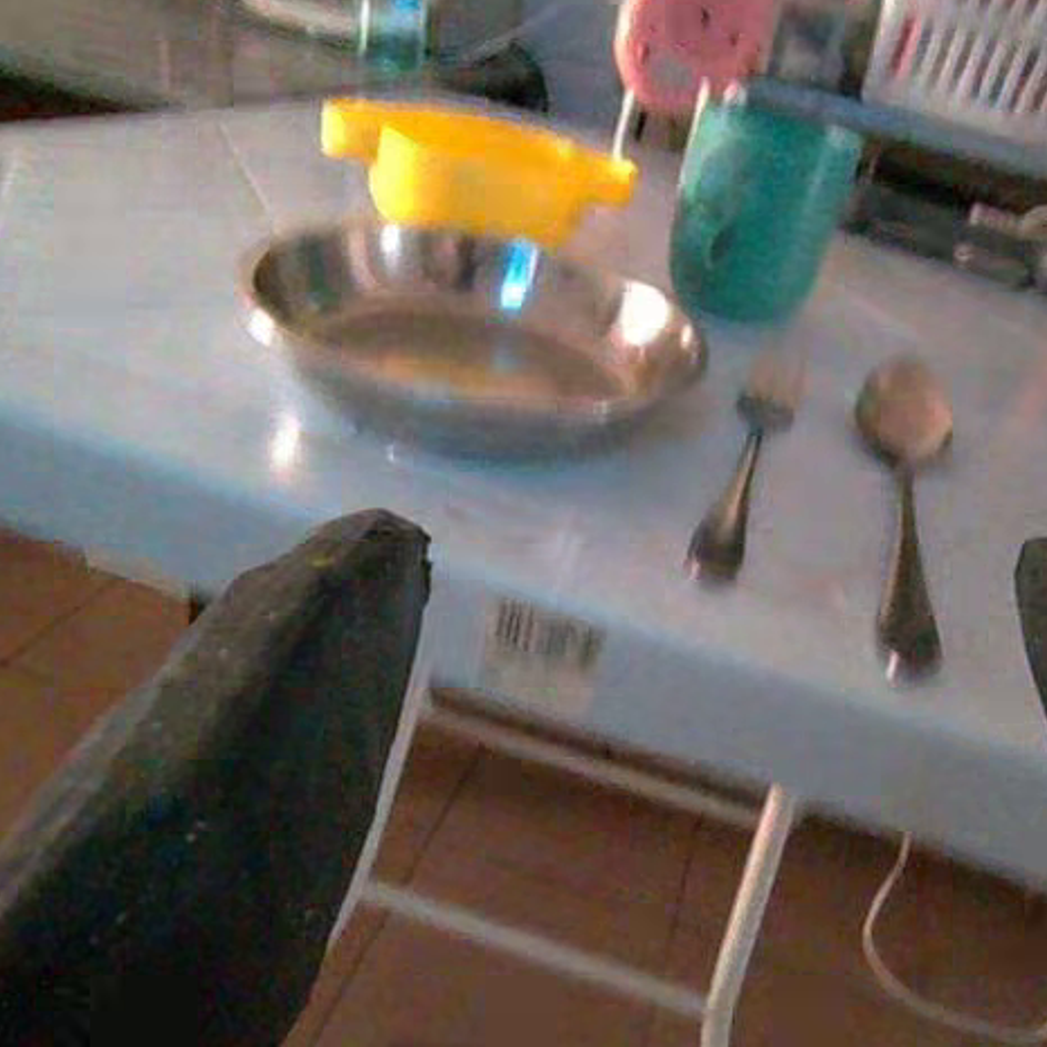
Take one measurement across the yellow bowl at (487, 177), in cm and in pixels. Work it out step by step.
Physical span ~ 13.8 cm
Opposite edges: (325, 149), (626, 201)
Apparent span = sqrt((626 - 325)**2 + (201 - 149)**2) = 305 px
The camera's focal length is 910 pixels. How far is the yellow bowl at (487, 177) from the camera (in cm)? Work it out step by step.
Depth = focal length * physical span / apparent span = 910 * 13.8 / 305 = 41.2 cm
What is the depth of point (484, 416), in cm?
25.9
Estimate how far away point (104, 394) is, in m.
0.27
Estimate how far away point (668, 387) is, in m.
0.29
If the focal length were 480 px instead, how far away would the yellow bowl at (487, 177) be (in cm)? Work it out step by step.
Depth = focal length * physical span / apparent span = 480 * 13.8 / 305 = 21.7 cm
